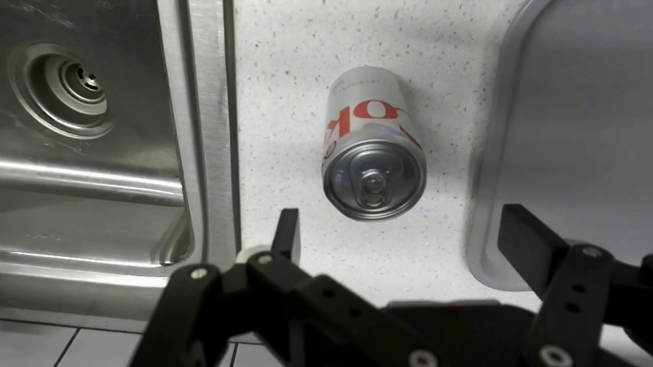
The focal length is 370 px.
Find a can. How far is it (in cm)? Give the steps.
Pixel: (373, 157)
Edges: (324, 139), (421, 148)
Apparent size = √((421 − 324)² + (148 − 139)²) = 97 px
Physical size ≈ 5.3 cm
Depth = focal length × physical size ÷ apparent size = 370 × 5.3 ÷ 97 = 20.2 cm
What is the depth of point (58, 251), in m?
0.417
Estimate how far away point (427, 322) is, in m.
0.087
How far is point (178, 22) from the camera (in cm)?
25.0
